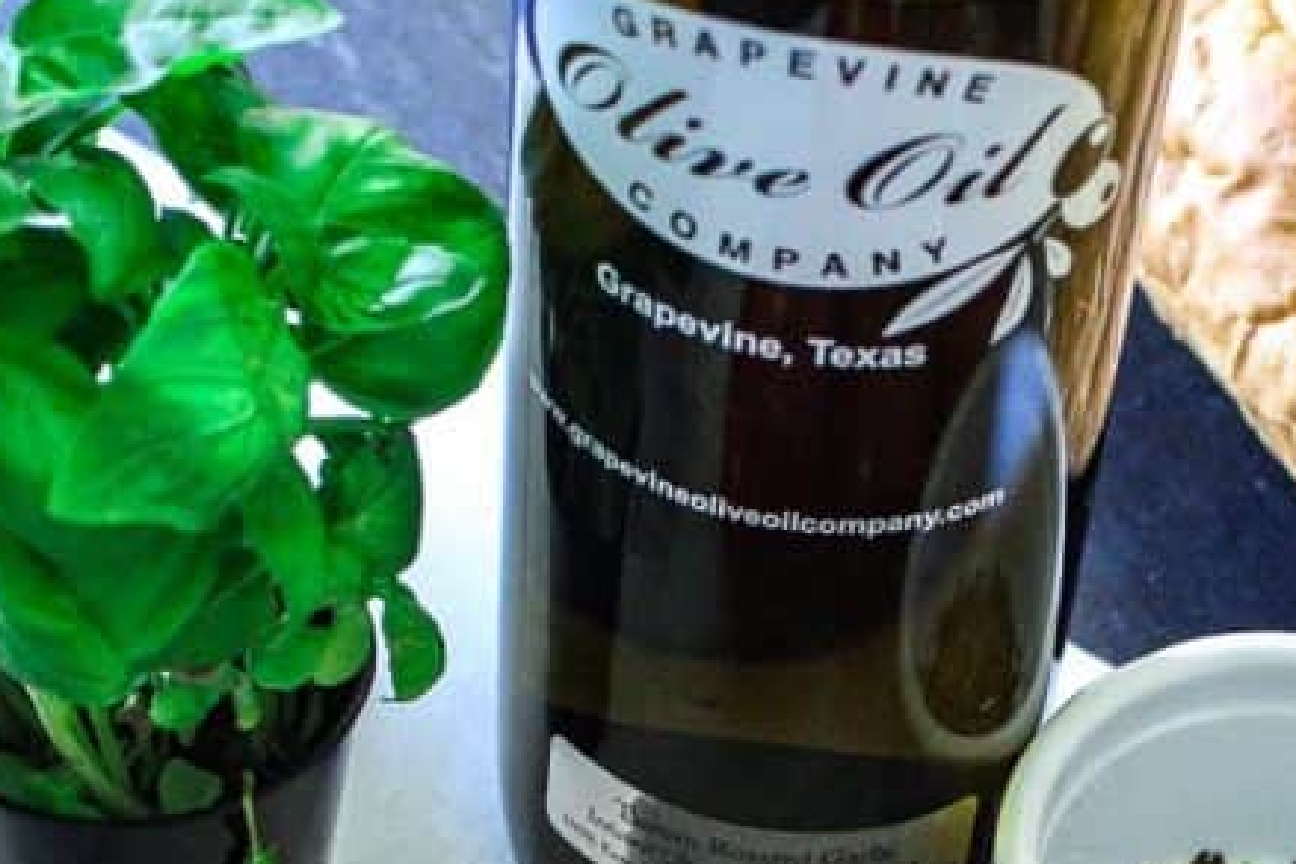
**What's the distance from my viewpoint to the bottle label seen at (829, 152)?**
approx. 577 millimeters

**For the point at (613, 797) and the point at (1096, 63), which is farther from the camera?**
the point at (613, 797)

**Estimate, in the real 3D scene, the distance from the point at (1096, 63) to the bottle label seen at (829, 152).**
approx. 37 millimeters

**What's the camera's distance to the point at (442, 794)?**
approx. 725 millimeters

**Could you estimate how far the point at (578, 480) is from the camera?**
approx. 637 millimeters

